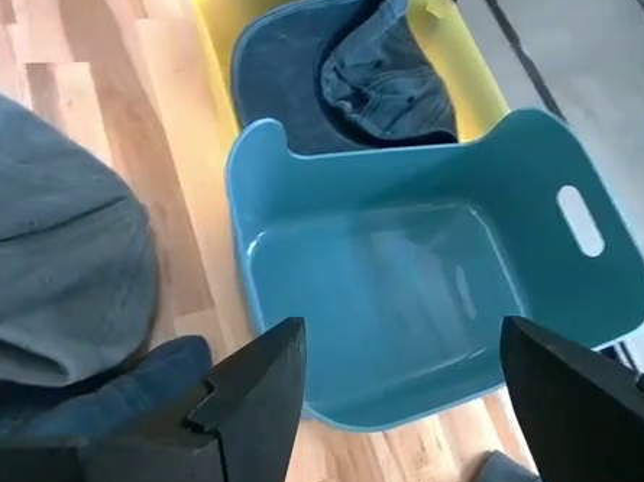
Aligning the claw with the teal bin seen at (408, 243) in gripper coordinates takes 25 mm right and 81 mm down.
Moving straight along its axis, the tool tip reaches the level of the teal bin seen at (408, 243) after 293 mm.
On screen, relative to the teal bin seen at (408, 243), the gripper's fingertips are lower.
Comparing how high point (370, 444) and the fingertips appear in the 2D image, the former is lower.
